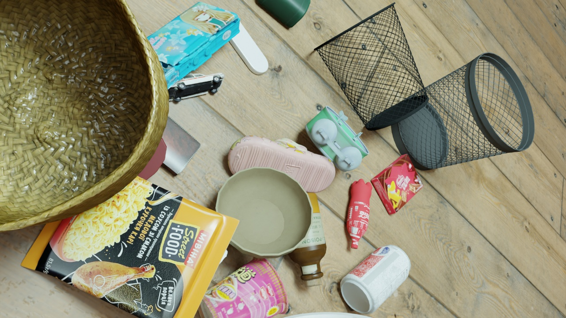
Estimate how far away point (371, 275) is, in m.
0.73
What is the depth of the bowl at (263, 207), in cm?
64.1
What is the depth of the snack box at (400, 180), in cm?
91.6
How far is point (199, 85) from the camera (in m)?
0.66
